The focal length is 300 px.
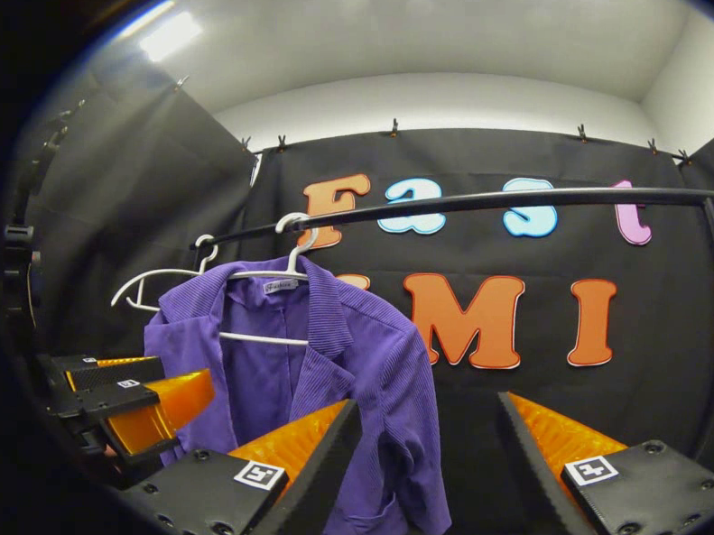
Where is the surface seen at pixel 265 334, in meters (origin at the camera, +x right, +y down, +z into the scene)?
(-0.144, 0.113, 0.422)

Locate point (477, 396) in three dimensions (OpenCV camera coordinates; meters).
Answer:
(0.361, 0.466, 0.770)

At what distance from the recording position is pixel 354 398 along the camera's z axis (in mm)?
378

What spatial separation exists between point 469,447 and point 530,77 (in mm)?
2906

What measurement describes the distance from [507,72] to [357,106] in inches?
52.36

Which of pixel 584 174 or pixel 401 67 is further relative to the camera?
pixel 401 67

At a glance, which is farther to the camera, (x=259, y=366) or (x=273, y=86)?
(x=273, y=86)

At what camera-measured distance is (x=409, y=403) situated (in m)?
0.39

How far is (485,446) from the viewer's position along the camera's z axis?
708 millimetres

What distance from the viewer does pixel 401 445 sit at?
0.35 meters

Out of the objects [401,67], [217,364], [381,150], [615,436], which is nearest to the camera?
[217,364]

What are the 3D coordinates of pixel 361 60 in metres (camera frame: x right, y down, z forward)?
(-0.101, -1.949, 1.853)

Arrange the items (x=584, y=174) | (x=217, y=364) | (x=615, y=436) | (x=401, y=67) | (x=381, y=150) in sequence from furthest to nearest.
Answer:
1. (x=401, y=67)
2. (x=381, y=150)
3. (x=584, y=174)
4. (x=615, y=436)
5. (x=217, y=364)

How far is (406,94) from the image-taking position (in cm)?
185.9

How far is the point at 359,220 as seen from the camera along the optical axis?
0.36 m

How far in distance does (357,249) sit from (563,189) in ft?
2.73

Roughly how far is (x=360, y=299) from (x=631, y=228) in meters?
1.00

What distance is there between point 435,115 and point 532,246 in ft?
4.80

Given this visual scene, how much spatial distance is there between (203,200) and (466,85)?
2.06m

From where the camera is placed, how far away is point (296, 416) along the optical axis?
348mm

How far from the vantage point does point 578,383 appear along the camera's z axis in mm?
648

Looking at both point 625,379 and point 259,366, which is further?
point 625,379

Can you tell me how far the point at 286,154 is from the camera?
1.32 m
